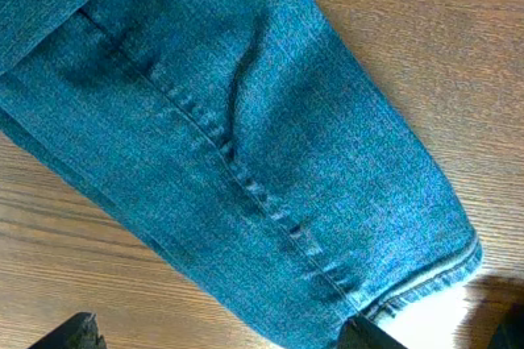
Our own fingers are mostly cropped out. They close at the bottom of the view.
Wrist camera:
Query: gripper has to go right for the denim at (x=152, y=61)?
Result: no
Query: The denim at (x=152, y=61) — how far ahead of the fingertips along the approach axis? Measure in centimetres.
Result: about 14.6 centimetres
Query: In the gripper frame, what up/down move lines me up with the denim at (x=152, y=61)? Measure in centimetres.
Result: 3.7 centimetres up
